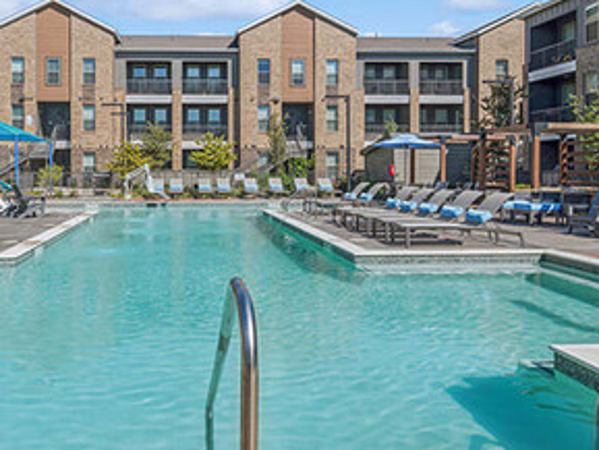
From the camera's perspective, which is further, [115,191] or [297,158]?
[297,158]

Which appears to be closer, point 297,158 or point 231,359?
point 231,359

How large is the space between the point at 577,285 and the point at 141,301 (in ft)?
20.3

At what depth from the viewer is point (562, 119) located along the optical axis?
3484 cm

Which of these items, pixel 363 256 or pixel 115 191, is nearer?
pixel 363 256

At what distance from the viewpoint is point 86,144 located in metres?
41.3

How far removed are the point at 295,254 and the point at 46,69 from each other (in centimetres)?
3214

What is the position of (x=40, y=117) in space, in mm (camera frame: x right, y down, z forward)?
(-15894, -6605, 41780)

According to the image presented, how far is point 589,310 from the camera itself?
925cm

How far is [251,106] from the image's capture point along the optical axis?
1673 inches

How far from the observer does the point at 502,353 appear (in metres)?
7.09

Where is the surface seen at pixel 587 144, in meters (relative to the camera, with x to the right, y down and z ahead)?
(8.80, -2.57, 23.70)

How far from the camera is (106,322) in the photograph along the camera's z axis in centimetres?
784

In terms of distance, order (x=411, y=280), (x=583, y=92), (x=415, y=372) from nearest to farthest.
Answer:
(x=415, y=372)
(x=411, y=280)
(x=583, y=92)

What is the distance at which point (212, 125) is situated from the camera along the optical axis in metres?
43.8

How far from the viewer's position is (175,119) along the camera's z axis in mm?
42129

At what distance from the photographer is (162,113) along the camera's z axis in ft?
142

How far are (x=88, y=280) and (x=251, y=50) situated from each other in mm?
33810

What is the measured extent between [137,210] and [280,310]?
63.4ft

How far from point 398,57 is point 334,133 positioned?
20.2 ft

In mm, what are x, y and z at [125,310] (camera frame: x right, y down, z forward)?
(-2128, 1031, 8535)

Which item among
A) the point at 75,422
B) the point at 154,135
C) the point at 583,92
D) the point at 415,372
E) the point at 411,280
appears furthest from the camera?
the point at 154,135

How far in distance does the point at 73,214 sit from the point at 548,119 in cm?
2370
